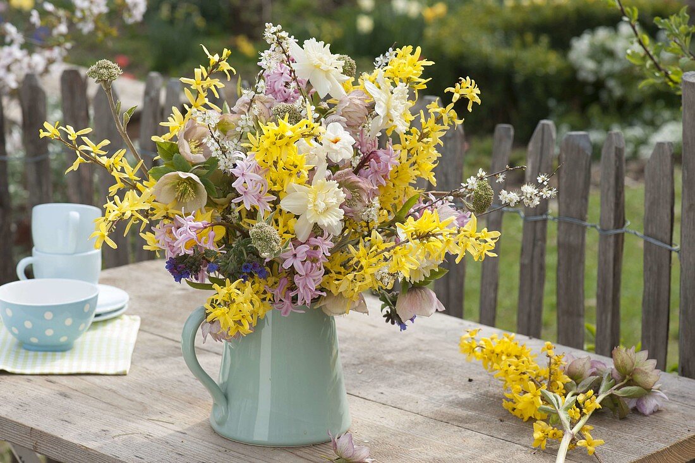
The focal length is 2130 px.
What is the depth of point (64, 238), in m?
2.689
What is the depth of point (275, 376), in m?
2.317
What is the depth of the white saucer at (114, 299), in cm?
272.0
